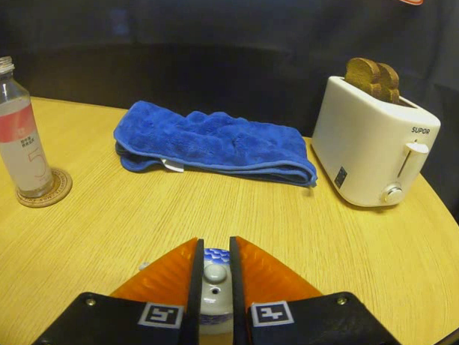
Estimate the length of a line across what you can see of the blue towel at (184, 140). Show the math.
Real size ≈ 32.4 cm
Edges: (113, 134), (305, 151)
Size in pixels = √((305 - 113)² + (151 - 134)²) = 193 px
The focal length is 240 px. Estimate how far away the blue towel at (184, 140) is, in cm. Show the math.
Distance from the camera = focal length · real size / size in pixels = 240 · 32.4 / 193 = 40.3 cm
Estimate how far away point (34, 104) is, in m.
0.562
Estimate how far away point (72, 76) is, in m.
0.524
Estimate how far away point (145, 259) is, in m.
0.203
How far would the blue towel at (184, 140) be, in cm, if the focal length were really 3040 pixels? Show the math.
Distance from the camera = focal length · real size / size in pixels = 3040 · 32.4 / 193 = 510.3 cm
